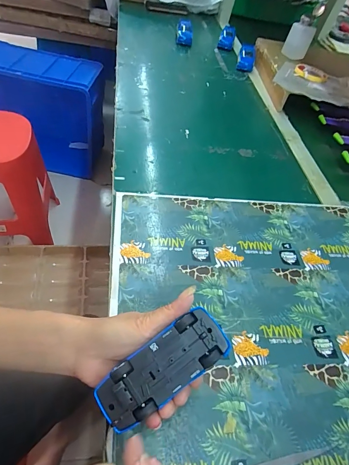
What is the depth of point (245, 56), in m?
0.909
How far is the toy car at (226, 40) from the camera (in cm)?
102.5
